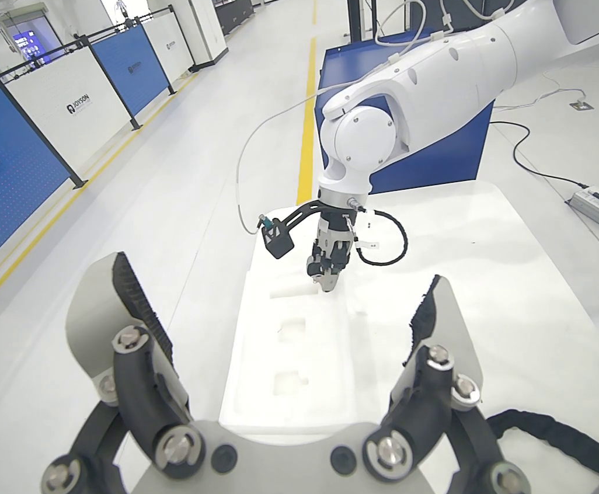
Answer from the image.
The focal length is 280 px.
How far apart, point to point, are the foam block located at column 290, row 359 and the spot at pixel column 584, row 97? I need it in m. 2.99 meters
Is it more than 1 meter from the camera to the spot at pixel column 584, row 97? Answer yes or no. yes
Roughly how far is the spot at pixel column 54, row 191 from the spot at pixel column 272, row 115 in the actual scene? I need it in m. 2.36 meters
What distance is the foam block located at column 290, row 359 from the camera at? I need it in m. 0.44 meters
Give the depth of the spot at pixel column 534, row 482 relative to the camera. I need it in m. 0.30 meters
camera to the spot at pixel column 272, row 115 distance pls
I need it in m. 3.02 meters
